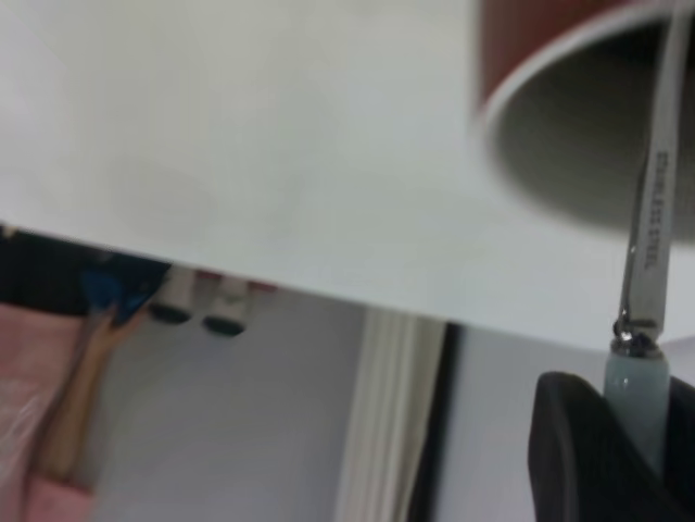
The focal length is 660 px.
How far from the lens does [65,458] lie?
4.811 ft

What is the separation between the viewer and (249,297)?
1573 mm

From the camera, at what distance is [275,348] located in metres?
1.554

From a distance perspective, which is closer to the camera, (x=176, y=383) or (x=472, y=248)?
(x=472, y=248)

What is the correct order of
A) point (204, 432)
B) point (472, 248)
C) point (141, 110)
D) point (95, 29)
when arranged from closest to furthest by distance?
point (95, 29) < point (141, 110) < point (472, 248) < point (204, 432)

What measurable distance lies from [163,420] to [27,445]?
0.908 ft

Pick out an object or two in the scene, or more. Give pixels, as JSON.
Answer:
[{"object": "blue spoon", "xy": [651, 273]}]

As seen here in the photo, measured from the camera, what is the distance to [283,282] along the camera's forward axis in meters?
0.620

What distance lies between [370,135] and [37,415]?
49.23 inches

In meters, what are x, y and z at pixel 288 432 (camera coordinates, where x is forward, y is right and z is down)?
(1.517, -0.152, 0.372)

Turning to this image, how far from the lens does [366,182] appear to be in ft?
1.209

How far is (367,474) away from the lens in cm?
121.9

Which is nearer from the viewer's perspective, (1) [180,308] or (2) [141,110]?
(2) [141,110]

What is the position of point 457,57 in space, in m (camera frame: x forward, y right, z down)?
(0.245, 0.038, -0.078)

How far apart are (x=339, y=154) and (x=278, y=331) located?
125.0 cm

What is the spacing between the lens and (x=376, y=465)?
121.4cm

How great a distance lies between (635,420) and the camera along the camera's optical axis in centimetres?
10.1

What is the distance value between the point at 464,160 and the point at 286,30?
11.3 cm
